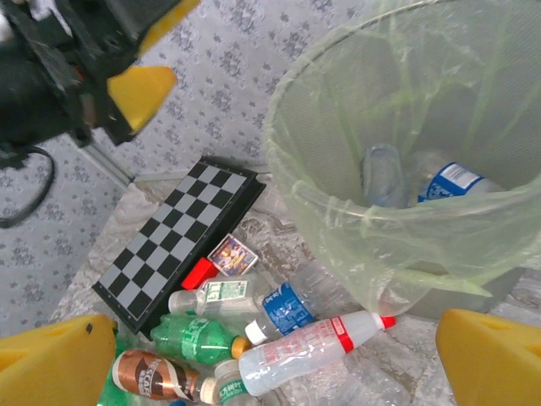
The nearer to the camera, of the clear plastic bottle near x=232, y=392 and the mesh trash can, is the mesh trash can.
